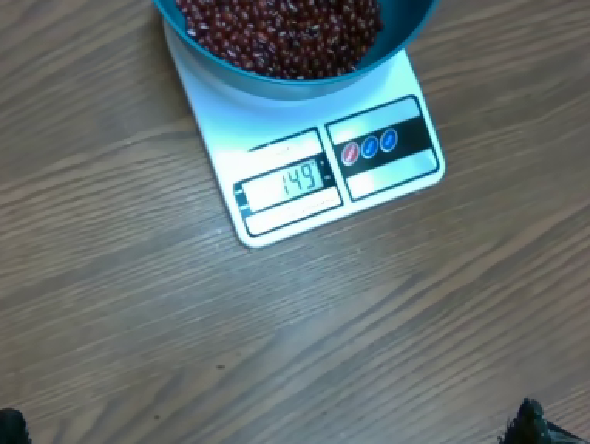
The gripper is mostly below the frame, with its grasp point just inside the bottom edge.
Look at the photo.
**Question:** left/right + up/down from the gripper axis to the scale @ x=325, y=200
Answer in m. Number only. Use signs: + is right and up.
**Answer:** (0.033, -0.039)

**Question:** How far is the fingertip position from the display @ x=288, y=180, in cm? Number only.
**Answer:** 25.7

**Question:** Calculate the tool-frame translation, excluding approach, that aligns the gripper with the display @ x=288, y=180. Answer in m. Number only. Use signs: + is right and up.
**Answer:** (0.008, -0.026)

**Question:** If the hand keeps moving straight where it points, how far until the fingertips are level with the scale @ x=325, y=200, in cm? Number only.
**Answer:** 25.2

